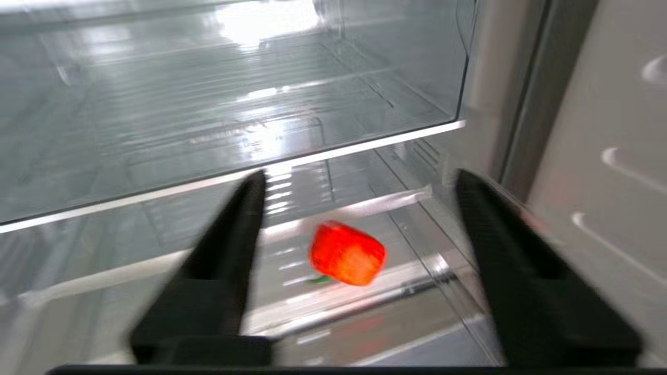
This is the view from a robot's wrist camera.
Question: Quick sanity check: pixel (280, 246) more than 0.6 m out from the camera? Return a boolean.
Answer: False

